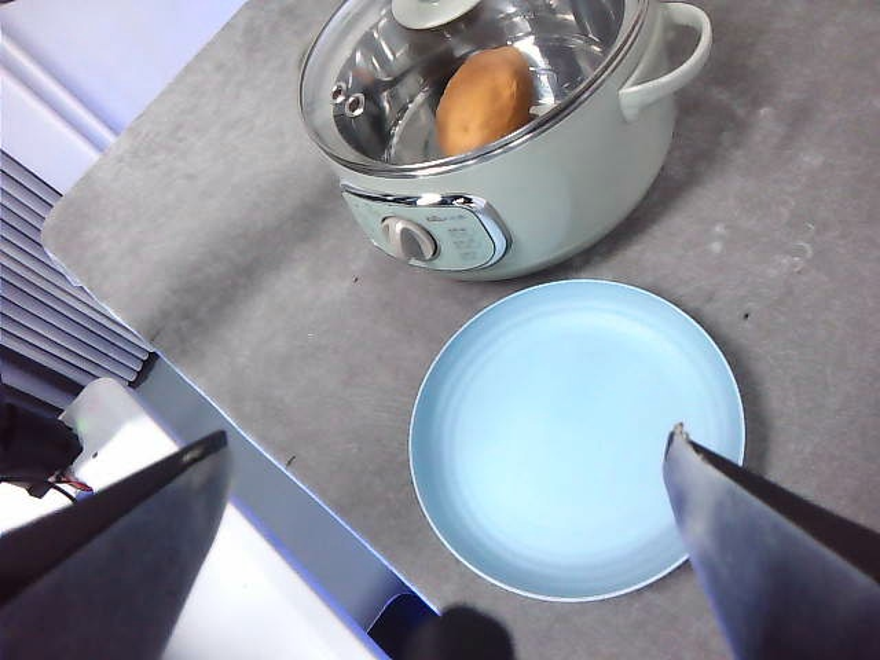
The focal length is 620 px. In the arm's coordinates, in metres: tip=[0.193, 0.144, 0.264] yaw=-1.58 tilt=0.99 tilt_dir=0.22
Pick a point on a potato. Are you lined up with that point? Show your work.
Potato: pixel (484, 101)
Spot straight below the gripper: (599, 626)
Error right in the image ≈ -0.025 m
Error up in the image ≈ 0.310 m
Image right, in the arm's axes = (cos(yaw), sin(yaw)) = (cos(-1.58), sin(-1.58)) = (-0.009, -1.000)
Image up, in the arm's axes = (-sin(yaw), cos(yaw)) = (1.000, -0.009)
Move = error right * image right + error up * image up = -0.025 * (-0.009, -1.000) + 0.310 * (1.000, -0.009) = (0.310, 0.022) m
Goal = tip + move = (0.193, 0.144) + (0.310, 0.022) = (0.503, 0.166) m
Length of the move = sqrt(0.310^2 + 0.022^2) = 0.311 m
Lined up (within 0.02 m)? 0.311 >= 0.02, so no
